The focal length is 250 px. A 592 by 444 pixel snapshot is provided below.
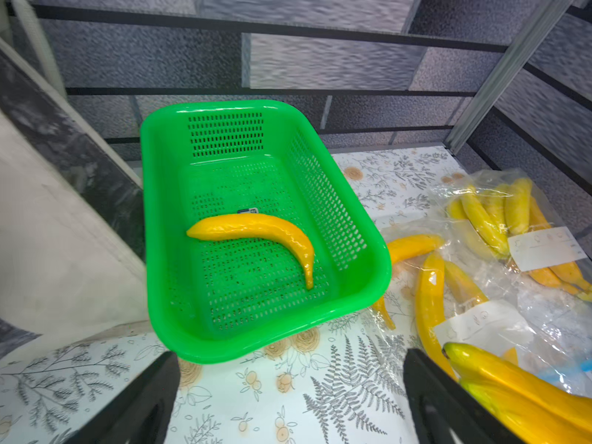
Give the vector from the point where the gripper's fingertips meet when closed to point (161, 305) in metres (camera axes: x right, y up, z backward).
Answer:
(-0.120, -0.022, -0.128)

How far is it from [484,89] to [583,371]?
54.2 cm

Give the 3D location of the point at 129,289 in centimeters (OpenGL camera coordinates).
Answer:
(-16.9, -6.4, -24.8)

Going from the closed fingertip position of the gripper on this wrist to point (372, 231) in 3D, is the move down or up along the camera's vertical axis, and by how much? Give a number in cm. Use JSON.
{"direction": "up", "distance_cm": 3.9}

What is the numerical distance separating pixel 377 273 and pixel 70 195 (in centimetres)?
29.0

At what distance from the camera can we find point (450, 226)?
458mm

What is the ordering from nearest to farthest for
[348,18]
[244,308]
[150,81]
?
[244,308] < [150,81] < [348,18]

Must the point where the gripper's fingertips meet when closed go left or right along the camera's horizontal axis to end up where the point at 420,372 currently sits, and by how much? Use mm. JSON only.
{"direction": "right", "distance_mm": 45}

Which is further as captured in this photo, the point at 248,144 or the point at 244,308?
the point at 248,144

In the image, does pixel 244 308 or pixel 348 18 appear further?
pixel 348 18

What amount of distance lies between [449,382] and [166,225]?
293 mm

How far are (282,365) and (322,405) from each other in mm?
59

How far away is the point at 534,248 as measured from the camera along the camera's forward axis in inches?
15.63

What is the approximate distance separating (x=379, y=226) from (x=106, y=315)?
0.410m

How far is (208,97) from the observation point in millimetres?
422

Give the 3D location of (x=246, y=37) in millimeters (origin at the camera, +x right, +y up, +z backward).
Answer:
(-77, 265, -379)

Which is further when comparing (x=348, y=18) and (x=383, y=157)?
(x=383, y=157)

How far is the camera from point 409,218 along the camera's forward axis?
48.2 cm

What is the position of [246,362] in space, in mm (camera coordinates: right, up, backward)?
(-59, -156, -297)

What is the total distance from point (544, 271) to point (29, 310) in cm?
66.0

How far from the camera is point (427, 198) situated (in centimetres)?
52.6

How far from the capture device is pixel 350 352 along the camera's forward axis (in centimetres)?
32.6

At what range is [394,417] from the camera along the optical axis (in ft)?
0.962

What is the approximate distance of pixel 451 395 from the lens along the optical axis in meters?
0.073

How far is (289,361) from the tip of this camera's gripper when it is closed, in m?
0.237

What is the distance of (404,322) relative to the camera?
1.195 feet

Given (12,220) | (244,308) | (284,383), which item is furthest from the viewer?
(244,308)
